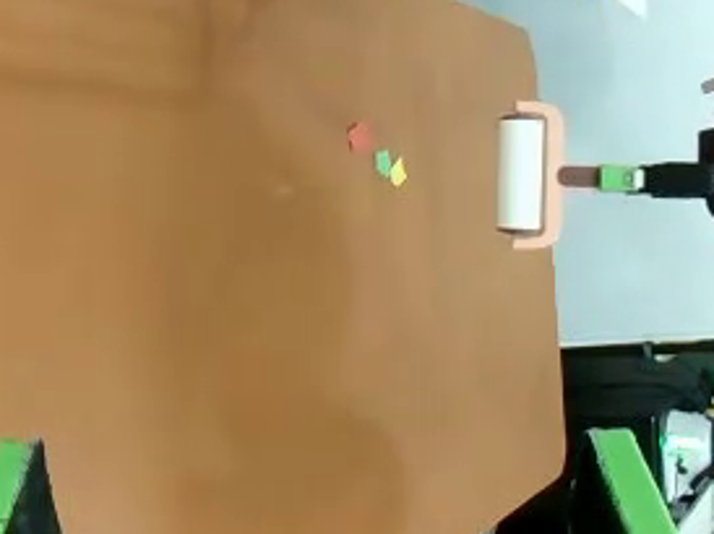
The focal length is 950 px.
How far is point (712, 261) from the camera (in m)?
1.86
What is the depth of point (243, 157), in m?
0.69
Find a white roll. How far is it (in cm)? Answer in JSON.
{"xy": [522, 136], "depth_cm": 84.6}
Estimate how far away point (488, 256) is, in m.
1.06
